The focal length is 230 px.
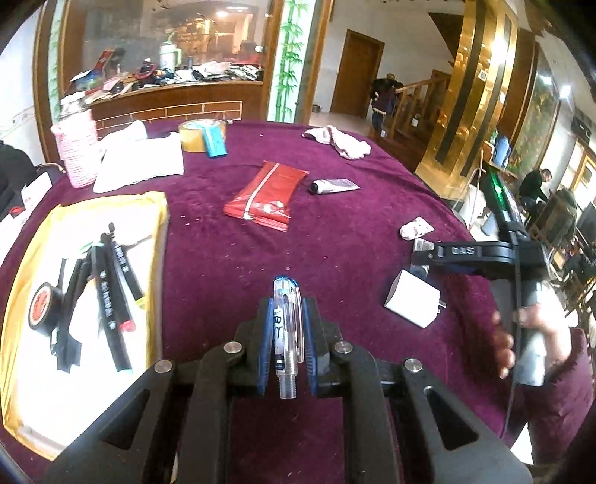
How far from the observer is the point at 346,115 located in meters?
4.287

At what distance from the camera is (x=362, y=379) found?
6.1 centimetres

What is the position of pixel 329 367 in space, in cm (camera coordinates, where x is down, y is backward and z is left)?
(4.3, -7.2, -1.5)

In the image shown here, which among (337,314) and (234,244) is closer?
(337,314)

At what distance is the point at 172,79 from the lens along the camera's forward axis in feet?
2.722

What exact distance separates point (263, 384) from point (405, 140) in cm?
354.6

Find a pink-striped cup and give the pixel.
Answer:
[76,149]

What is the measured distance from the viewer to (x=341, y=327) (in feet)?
0.673

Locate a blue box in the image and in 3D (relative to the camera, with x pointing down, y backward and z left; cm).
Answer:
[216, 143], at (-20.0, -40.8, 14.0)

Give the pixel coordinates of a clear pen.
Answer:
[285, 335]

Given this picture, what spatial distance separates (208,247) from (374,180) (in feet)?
1.221

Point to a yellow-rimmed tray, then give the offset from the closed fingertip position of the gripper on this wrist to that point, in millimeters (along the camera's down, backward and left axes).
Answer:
(158, 238), offset (-41, -70, 126)

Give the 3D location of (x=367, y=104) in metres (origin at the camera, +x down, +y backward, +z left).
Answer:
(-3.046, -4.083, -1.754)

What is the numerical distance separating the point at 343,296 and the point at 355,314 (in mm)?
24

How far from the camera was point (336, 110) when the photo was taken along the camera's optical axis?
4.210 meters

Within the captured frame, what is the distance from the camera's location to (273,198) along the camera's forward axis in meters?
0.300

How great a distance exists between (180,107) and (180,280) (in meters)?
1.092

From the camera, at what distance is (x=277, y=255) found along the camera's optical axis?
0.261 meters

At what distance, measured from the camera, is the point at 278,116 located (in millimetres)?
1268

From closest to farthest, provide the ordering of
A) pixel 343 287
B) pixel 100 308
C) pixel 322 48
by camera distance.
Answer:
pixel 100 308 → pixel 343 287 → pixel 322 48

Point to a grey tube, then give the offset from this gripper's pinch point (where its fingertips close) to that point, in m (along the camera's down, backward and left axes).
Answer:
[333, 186], offset (-0.132, -0.237, -0.078)

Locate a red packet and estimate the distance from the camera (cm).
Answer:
(266, 195), 30.1 cm

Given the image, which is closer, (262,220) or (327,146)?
(262,220)
